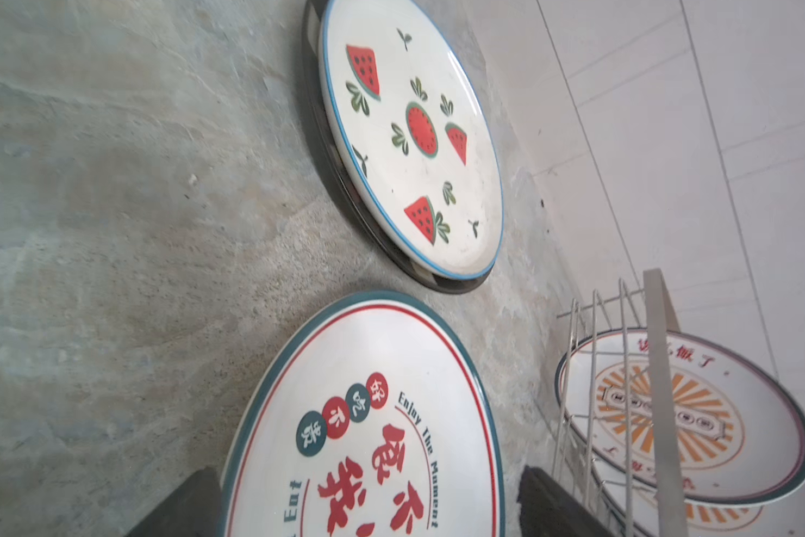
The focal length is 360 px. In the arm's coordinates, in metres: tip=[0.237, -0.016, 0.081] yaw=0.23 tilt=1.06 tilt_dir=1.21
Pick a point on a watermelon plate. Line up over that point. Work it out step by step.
Watermelon plate: pixel (413, 130)
Where the gripper would land: (243, 469)
Offset right in the image: about 0.103 m
Offset up in the image: about 0.201 m
Image right, in the arm's axes = (cos(yaw), sin(yaw)) = (cos(0.23), sin(0.23)) = (0.974, 0.228)
Image up, in the arm's axes = (-sin(yaw), cos(yaw)) = (-0.228, 0.974)
Move = offset right * image right + offset up * image up = 0.103 * (0.974, 0.228) + 0.201 * (-0.228, 0.974) = (0.054, 0.219) m
Goal = tip + move = (0.237, -0.016) + (0.054, 0.219) = (0.291, 0.203) m
Distance to move = sqrt(0.054^2 + 0.219^2) = 0.226 m
Lined up already (within 0.02 m)? 0.226 >= 0.02, so no
